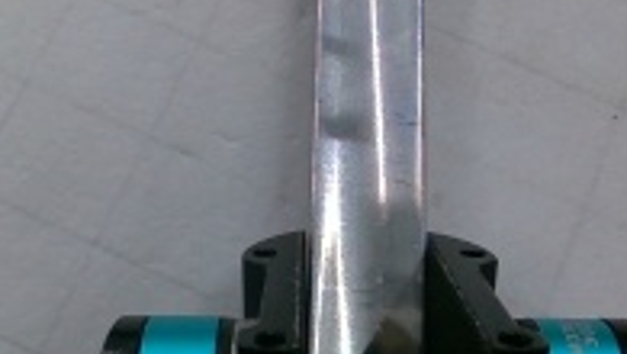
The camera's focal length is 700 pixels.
which one is more distant the point at (438,349) or the point at (191,185) -> point at (191,185)
Depth to the rod located at (364,197), please. Report lengths in cm. Digits only. -> 9.6
At what distance from the camera does the point at (535,323) appear? Report lengths in cm. Digits only. -> 8.1
Along the viewing direction, how far away is the point at (72,178)? Report lengths in cm. Digits only. -> 11.4
